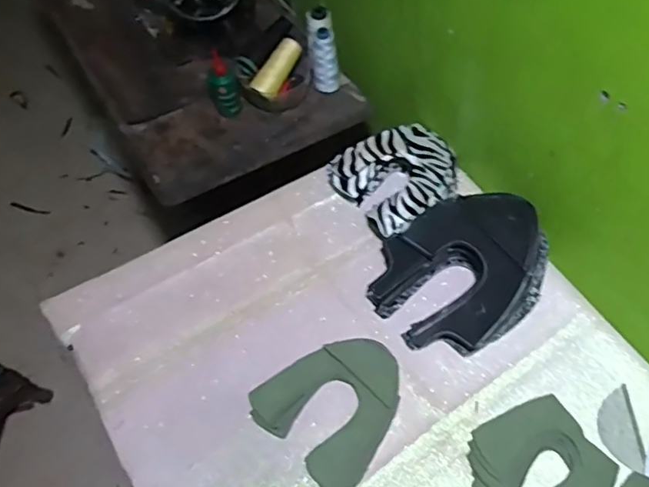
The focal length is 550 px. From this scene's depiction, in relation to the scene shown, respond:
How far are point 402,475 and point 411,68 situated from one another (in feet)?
2.072

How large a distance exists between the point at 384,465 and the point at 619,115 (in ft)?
1.579

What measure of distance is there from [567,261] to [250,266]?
1.502 feet

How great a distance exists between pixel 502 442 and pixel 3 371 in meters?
1.145

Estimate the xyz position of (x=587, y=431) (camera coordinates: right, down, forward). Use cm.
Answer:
(32.9, 23.5, 63.6)

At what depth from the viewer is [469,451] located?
2.079 feet

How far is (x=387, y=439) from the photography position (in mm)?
653

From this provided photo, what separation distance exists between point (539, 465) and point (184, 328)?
489mm

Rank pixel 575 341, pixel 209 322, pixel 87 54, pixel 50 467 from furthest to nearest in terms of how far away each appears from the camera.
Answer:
pixel 50 467 → pixel 87 54 → pixel 209 322 → pixel 575 341

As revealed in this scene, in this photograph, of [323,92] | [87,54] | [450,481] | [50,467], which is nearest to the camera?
[450,481]

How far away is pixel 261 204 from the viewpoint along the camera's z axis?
0.862 m

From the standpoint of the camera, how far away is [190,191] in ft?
3.042

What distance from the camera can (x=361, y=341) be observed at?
2.348 feet

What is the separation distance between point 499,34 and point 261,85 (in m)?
0.421

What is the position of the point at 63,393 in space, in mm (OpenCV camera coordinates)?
(-671, 396, 1572)

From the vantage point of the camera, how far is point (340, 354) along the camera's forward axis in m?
0.709

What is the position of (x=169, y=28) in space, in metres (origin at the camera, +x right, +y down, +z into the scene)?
(-0.279, -0.401, 1.082)

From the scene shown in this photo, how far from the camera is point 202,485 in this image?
0.657 meters

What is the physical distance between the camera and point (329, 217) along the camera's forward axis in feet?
2.752

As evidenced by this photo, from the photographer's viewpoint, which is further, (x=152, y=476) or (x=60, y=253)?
(x=60, y=253)

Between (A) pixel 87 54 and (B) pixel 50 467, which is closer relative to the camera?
(A) pixel 87 54

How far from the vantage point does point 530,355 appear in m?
0.695

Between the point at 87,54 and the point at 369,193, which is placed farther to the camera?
the point at 87,54
